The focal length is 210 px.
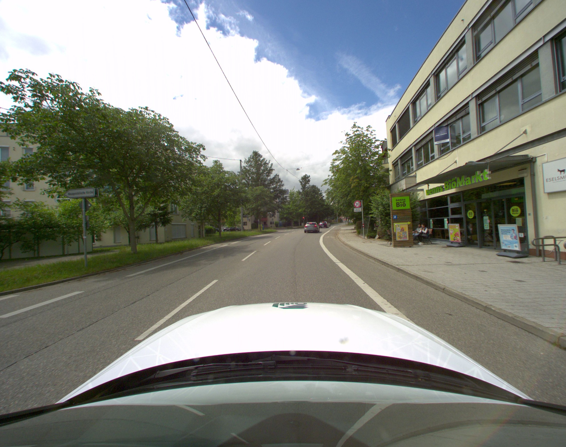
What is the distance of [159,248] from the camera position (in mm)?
14846

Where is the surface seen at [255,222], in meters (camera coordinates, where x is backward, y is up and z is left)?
(-78.88, -0.08, 11.88)

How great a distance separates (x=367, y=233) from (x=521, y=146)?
40.4 ft

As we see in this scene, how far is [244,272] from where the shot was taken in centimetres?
661

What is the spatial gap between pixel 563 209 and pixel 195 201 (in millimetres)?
22689

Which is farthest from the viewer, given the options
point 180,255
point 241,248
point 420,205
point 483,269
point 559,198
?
point 420,205

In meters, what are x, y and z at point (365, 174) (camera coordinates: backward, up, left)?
(-20.06, 4.49, -7.41)

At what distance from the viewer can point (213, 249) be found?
13.9 m

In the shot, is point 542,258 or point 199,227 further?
point 199,227

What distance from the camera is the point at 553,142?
6813 mm

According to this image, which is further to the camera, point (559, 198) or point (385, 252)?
point (385, 252)

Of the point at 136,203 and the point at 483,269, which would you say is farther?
the point at 136,203

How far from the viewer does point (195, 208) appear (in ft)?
67.0

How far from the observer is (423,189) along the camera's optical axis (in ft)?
47.8

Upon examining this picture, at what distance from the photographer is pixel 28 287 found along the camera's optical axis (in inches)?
238

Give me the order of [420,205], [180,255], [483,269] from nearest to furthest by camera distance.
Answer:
1. [483,269]
2. [180,255]
3. [420,205]

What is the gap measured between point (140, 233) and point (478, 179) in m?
30.8

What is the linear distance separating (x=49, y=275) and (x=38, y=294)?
187 centimetres

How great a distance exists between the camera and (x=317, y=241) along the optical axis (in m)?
17.3

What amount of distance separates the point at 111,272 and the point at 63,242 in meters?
12.3

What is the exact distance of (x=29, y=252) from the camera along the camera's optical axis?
48.0 feet

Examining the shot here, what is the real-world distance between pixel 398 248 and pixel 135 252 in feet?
48.3

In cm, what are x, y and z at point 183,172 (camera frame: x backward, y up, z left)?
(-1352, 310, 657)
